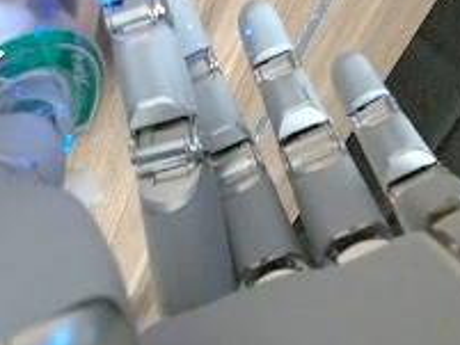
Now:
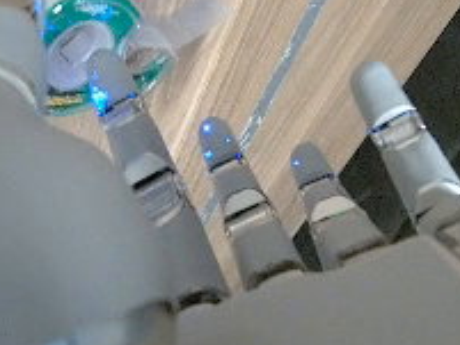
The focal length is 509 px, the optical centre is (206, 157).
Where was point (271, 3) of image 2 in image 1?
[282, 12]
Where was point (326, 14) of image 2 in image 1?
[324, 24]
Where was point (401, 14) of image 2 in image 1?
[382, 24]
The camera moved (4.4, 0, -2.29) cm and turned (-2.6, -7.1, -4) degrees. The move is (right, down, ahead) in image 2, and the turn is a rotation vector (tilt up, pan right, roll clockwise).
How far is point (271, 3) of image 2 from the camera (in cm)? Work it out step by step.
Match in image 1: (282, 12)
Lens distortion: small, but non-square pixels can throw off triangulation
Depth by eye ≈ 29.2 cm
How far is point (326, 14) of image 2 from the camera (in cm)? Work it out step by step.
Match in image 1: (324, 24)
Lens distortion: small, but non-square pixels can throw off triangulation
Depth by eye ≈ 34.4 cm
